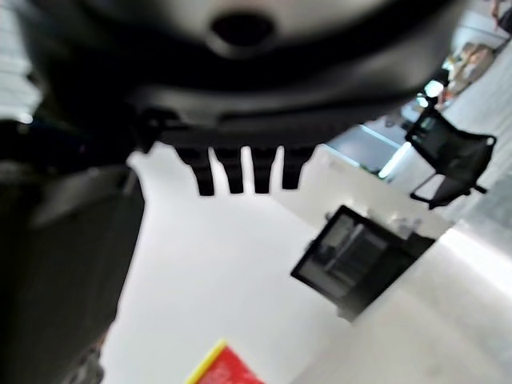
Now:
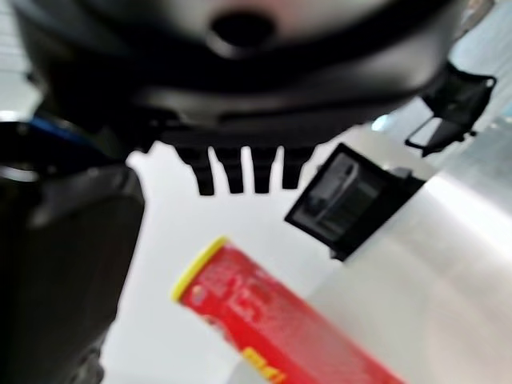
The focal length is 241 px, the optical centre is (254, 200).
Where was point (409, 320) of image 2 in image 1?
out of view
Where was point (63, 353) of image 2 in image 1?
on the gripper
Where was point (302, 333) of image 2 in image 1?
out of view
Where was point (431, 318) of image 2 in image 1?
out of view
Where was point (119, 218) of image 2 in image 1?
on the gripper
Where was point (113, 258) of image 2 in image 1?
on the gripper
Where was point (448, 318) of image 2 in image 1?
out of view
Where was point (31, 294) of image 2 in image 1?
on the gripper
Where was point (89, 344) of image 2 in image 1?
on the gripper
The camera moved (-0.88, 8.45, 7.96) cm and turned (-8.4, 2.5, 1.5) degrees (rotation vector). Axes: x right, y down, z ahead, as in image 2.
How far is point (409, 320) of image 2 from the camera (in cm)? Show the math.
In image 1: out of view, so can't triangulate
Depth by eye ≈ 28.9 cm
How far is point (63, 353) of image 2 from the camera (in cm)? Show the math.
In image 1: it moves with the camera, so can't triangulate
Depth by eye ≈ 6.2 cm
